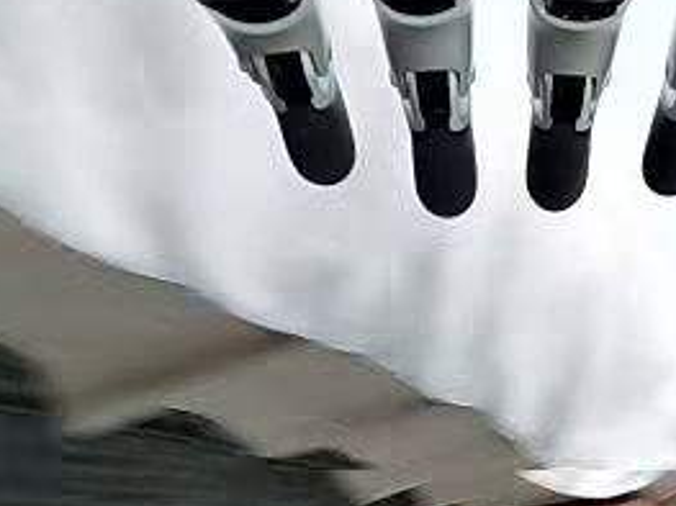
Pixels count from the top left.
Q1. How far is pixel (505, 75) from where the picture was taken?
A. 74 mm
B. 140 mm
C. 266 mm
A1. C. 266 mm

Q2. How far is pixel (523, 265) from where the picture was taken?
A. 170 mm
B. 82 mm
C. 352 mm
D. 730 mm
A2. C. 352 mm

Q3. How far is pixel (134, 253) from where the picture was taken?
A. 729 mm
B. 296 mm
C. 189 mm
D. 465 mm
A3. B. 296 mm

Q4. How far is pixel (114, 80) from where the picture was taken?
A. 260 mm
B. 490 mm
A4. A. 260 mm

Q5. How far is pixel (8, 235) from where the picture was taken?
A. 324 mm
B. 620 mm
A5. A. 324 mm

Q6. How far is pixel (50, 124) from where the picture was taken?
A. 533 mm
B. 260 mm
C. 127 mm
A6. B. 260 mm

